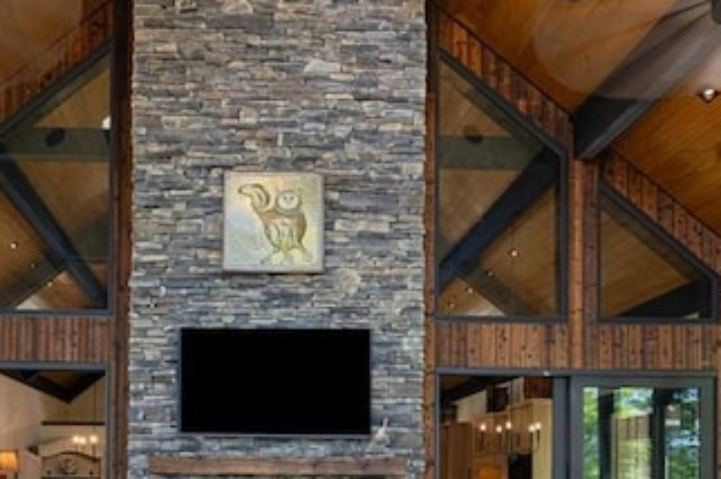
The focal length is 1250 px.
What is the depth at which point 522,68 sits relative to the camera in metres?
9.72

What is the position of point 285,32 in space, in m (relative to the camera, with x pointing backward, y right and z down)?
(-9.14, -0.55, -1.51)

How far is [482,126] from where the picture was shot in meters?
9.87

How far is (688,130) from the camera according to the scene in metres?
8.58

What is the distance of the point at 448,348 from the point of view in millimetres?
9583

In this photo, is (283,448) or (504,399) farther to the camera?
(504,399)

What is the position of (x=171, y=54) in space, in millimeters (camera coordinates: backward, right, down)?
(-9055, -1372, -1339)

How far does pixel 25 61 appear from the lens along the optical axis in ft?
17.2

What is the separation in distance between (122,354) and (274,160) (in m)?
1.92

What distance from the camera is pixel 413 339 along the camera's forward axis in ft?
29.4

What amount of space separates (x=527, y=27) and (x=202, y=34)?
234cm

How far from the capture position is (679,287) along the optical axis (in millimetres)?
9871

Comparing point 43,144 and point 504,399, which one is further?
point 504,399

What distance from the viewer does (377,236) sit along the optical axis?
29.7ft

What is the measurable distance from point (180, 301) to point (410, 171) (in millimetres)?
1908

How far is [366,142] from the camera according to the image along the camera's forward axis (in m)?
9.11

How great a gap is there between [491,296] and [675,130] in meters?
1.93

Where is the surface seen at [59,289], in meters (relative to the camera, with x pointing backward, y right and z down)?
(-9.55, -2.31, 0.39)

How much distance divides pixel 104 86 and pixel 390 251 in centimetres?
267

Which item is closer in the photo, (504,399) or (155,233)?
(155,233)

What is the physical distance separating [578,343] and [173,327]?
10.2 feet
